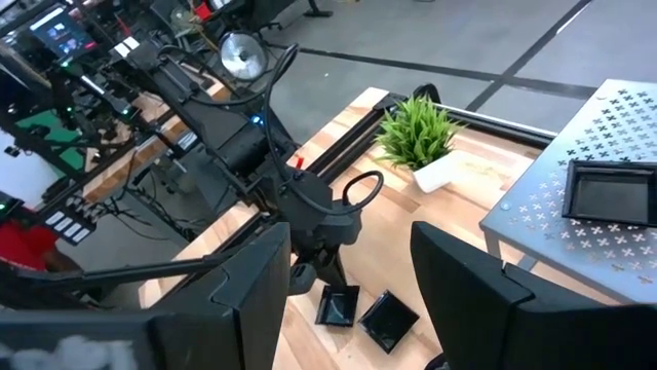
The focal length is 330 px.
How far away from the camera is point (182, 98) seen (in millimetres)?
423

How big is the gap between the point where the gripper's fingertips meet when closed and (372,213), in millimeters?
500

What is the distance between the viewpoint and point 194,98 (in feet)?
1.391

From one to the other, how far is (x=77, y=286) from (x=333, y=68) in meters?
2.954

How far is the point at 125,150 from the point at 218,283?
167.5 cm

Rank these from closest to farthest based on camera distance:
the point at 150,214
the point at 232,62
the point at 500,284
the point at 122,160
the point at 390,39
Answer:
the point at 500,284
the point at 122,160
the point at 150,214
the point at 390,39
the point at 232,62

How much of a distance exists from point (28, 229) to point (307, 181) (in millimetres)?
1607

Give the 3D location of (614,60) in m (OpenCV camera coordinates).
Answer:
(1.472, -0.622, 1.694)

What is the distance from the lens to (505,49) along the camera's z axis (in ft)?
7.056

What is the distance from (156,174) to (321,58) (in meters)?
1.959

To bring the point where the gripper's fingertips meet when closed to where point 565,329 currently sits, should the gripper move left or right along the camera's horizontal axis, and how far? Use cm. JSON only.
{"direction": "right", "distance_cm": 2.5}

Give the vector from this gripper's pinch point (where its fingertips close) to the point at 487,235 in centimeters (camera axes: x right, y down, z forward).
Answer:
(14.8, 3.5, 22.1)

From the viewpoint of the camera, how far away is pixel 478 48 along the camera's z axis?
2.297 m

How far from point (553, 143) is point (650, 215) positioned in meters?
0.120

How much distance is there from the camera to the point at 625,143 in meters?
0.309

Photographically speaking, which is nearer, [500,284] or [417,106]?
[500,284]

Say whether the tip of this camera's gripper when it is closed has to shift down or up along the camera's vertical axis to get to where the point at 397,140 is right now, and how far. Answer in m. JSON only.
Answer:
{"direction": "up", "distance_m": 0.082}

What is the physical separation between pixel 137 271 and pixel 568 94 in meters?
2.004

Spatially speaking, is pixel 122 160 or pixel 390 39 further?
pixel 390 39

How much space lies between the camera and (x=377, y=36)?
3187 millimetres

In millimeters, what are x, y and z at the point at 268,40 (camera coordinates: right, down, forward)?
(-823, -2000, 4722)

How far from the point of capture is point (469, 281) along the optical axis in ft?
0.241

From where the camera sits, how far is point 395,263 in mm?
513

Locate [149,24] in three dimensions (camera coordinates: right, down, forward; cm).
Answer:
(-199.4, -177.4, 373.1)

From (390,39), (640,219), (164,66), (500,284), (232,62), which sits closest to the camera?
(500,284)

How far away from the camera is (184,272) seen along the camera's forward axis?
60.0 cm
